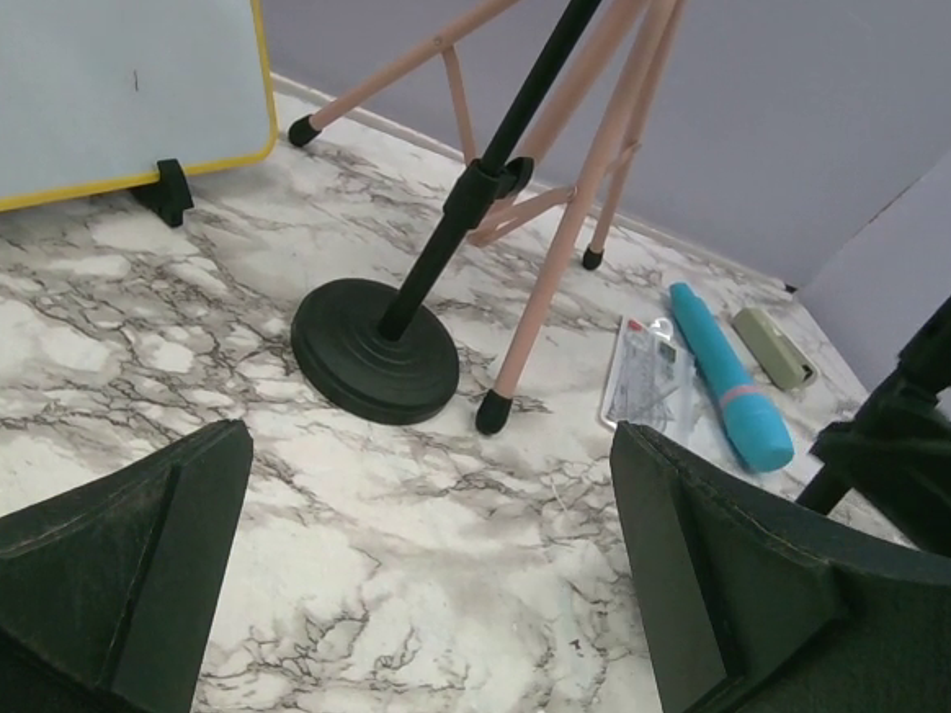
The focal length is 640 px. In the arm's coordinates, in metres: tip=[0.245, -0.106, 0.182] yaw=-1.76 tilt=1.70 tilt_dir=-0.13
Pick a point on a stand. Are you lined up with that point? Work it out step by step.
Stand: pixel (352, 354)
Where the gripper would land if lowered vertically: (241, 693)
Offset right in the image ≈ 0.015 m
Offset up in the image ≈ 0.186 m
Image right, in the arm's axes = (cos(yaw), sin(yaw)) = (cos(-1.76), sin(-1.76)) = (-0.188, -0.982)
Image up, in the arm's axes = (-sin(yaw), cos(yaw)) = (0.982, -0.188)
Move = offset right · image right + offset up · image up = 0.015 · (-0.188, -0.982) + 0.186 · (0.982, -0.188) = (0.180, -0.050) m
New position = tip + move = (0.245, -0.106) + (0.180, -0.050) = (0.425, -0.156) m
Length of the move = √(0.180² + (-0.050)²) = 0.187 m
Lined up (within 0.02 m)? 0.187 ≥ 0.02, so no
